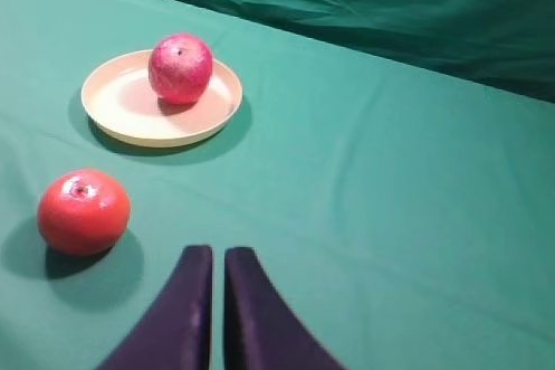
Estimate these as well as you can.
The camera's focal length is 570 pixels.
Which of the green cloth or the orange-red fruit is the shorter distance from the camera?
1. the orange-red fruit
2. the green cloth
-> 1. the orange-red fruit
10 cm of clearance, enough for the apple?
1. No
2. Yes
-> 2. Yes
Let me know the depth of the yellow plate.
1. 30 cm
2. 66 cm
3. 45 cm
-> 2. 66 cm
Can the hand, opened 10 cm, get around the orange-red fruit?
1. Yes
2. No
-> 1. Yes
